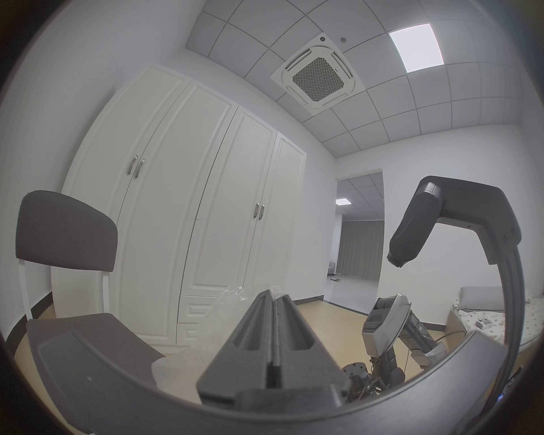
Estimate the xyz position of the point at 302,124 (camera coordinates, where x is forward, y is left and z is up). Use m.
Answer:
(2.299, -0.542, 1.650)

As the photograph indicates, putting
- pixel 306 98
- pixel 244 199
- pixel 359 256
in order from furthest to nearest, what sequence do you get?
pixel 359 256 → pixel 306 98 → pixel 244 199

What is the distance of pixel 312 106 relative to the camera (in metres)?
1.86

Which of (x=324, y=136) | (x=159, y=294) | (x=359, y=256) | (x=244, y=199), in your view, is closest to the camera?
(x=159, y=294)

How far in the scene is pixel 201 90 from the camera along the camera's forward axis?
75.7cm

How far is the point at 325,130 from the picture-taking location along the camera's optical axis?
90.54 inches

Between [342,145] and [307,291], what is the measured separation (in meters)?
2.77

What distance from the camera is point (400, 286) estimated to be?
152.1cm

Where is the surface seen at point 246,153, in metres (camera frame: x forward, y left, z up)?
(0.980, 0.179, 0.456)

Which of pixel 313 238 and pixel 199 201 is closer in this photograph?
pixel 199 201

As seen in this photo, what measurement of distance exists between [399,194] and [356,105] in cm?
148.3

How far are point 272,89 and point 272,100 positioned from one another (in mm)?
197

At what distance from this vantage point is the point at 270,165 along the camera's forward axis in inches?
43.59

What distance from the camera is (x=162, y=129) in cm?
63.4

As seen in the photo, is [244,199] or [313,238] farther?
[313,238]

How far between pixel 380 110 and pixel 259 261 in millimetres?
2591

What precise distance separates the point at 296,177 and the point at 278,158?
0.25 metres

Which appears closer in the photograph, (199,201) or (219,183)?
(199,201)

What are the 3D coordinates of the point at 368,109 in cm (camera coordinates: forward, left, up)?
(160.4, -143.1, 160.0)

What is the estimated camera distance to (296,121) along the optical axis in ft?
7.27

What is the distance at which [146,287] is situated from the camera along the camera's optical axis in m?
0.58

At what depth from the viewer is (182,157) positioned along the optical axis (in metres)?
0.72

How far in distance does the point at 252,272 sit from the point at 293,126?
227.3 cm
